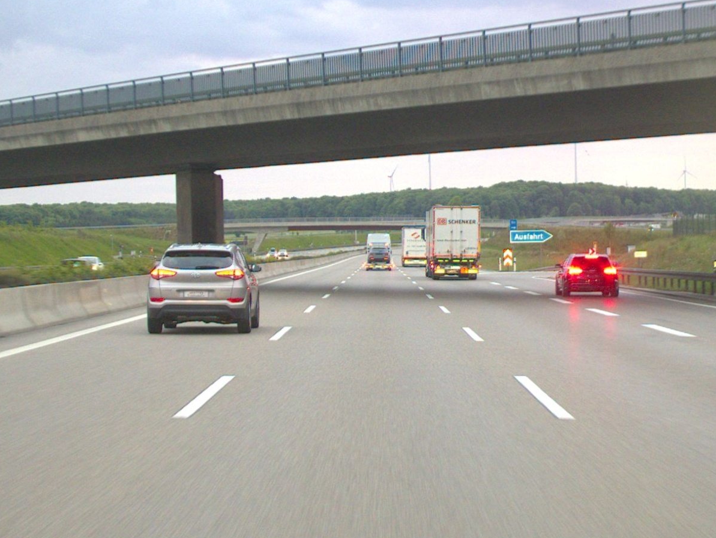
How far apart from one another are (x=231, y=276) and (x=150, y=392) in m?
13.8

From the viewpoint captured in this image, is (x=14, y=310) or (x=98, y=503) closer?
(x=98, y=503)

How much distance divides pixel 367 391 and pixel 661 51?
39.4 m

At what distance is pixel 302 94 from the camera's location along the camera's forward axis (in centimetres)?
7322

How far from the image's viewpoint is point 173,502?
1205cm

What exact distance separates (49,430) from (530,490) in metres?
5.38

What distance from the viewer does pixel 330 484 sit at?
42.8 feet

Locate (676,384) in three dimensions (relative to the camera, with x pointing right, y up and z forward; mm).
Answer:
(3528, -1266, 22666)

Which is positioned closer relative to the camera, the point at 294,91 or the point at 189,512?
the point at 189,512

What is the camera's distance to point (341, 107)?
2818 inches

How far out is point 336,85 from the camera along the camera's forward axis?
7159cm

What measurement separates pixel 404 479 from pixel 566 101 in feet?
179

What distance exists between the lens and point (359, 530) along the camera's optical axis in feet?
35.8

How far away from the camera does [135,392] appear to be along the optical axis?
68.3 ft

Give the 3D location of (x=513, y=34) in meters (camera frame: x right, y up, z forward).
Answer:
(4.89, 7.32, 64.57)

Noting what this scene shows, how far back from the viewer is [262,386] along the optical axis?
21985 mm

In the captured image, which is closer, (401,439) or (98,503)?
(98,503)

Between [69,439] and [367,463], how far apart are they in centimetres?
282

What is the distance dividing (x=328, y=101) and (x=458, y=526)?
61.2 metres

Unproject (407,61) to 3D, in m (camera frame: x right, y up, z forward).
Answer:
(1.66, 6.90, 68.82)

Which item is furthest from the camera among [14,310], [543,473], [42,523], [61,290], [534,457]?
[61,290]

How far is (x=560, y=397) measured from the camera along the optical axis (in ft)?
67.7

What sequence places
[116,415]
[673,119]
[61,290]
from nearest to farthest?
[116,415], [61,290], [673,119]
